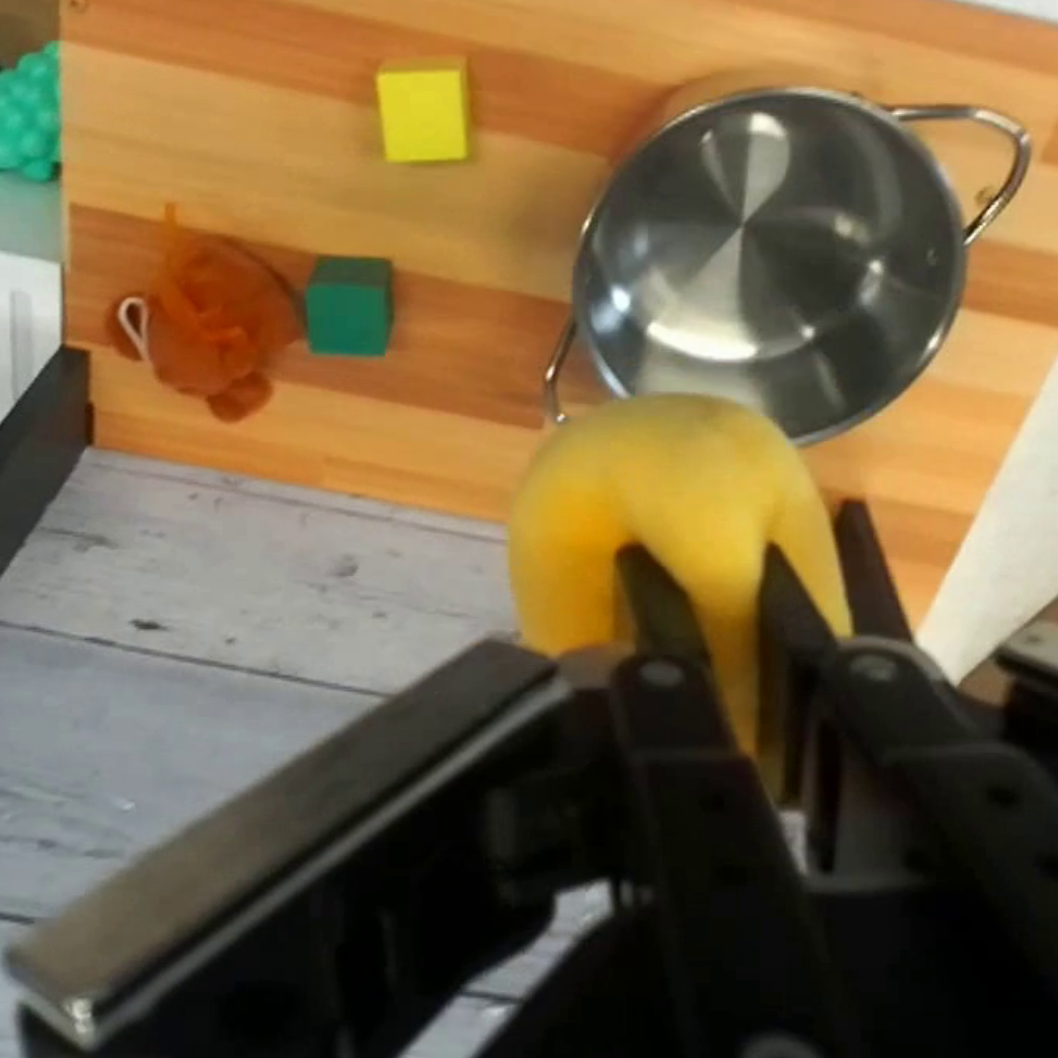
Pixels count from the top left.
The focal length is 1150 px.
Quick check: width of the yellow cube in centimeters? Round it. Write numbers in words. Three centimetres
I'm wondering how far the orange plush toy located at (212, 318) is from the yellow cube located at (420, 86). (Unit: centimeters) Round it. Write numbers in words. Twelve centimetres
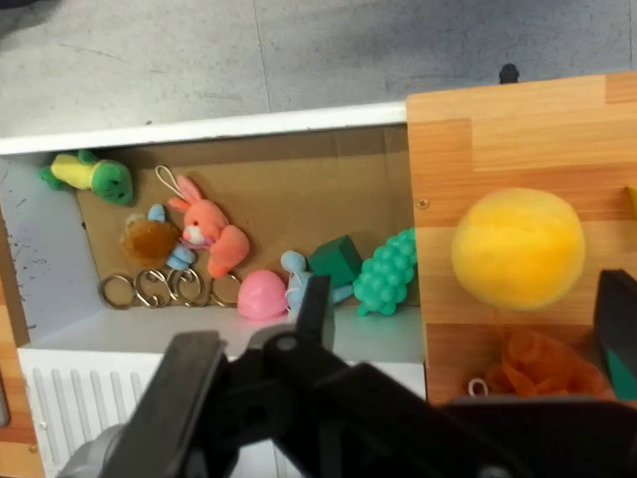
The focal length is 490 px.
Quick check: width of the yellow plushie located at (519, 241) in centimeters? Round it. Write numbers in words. Six centimetres
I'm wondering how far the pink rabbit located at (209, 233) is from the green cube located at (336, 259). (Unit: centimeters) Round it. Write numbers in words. Eleven centimetres
